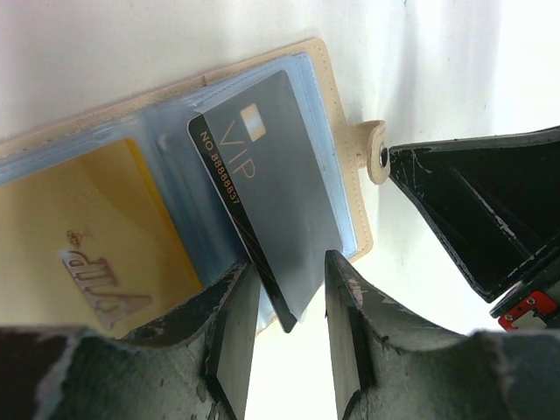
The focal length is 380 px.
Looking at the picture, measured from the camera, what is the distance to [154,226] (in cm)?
12.5

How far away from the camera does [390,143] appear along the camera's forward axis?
196mm

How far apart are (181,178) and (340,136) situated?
7.9 centimetres

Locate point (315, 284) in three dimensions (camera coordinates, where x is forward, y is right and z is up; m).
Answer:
(0.166, 0.016, -0.033)

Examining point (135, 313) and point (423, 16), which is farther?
point (423, 16)

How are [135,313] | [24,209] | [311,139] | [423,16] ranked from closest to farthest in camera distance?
[24,209]
[135,313]
[311,139]
[423,16]

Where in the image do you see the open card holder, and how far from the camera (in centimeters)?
(337, 105), 16.9 centimeters

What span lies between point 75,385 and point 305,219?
130mm

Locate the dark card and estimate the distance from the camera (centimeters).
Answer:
(276, 187), 14.4 centimeters

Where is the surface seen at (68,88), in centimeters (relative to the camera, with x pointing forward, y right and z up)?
(10.8, -5.9, 3.4)

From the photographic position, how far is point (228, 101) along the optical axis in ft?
0.41

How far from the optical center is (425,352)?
40 mm

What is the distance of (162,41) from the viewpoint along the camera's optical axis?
12.0 centimetres

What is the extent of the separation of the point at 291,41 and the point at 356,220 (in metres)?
0.09

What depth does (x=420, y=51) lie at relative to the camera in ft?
0.65

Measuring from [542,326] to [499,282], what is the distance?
23 millimetres

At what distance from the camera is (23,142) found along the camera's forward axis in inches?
4.07

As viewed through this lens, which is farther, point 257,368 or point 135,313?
point 257,368

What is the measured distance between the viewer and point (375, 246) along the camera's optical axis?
0.20 m
